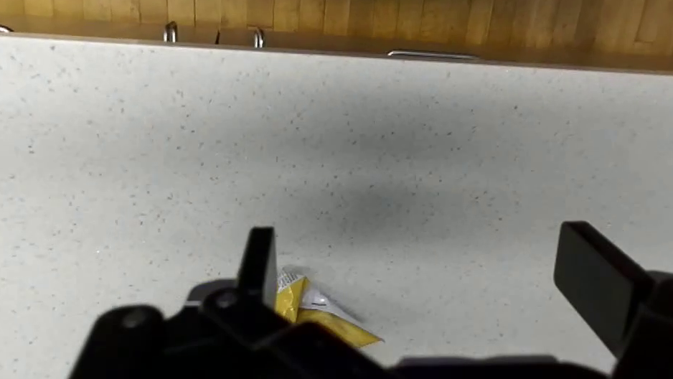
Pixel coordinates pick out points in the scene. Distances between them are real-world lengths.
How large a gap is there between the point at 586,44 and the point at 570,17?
0.08m

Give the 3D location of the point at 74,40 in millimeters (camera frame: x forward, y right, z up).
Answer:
(346, -176, 100)

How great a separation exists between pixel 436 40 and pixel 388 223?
93.3 cm

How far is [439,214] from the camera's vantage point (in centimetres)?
44.4

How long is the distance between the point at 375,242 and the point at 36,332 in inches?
11.12

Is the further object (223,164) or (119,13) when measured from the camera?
(119,13)

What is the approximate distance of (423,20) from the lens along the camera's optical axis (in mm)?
1242

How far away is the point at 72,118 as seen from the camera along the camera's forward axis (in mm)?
360

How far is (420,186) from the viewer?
43.1 centimetres

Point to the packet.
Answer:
(336, 326)

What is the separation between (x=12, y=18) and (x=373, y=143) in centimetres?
102.5

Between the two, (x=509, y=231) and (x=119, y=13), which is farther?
(x=119, y=13)

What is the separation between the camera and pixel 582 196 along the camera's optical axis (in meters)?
0.47

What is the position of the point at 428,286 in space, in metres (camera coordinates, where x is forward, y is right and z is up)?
(0.466, 0.081, -0.085)

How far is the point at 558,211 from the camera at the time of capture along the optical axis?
1.525 feet

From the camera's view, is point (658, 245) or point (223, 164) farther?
point (658, 245)

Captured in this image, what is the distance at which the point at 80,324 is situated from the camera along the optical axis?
0.41 metres

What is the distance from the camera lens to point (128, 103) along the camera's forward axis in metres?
0.36
